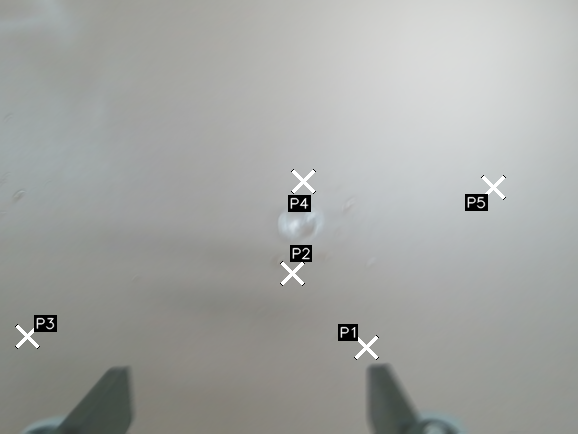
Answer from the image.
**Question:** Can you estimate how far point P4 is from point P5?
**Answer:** approximately 0.252 meters

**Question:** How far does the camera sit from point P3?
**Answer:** approximately 0.620 meters

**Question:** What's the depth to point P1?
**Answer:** approximately 0.562 meters

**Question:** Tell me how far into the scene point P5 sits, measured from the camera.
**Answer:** approximately 0.540 meters

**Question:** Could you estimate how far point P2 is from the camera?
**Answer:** approximately 0.573 meters

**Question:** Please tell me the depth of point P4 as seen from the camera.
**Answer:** approximately 0.569 meters

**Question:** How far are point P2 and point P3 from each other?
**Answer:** approximately 0.437 meters

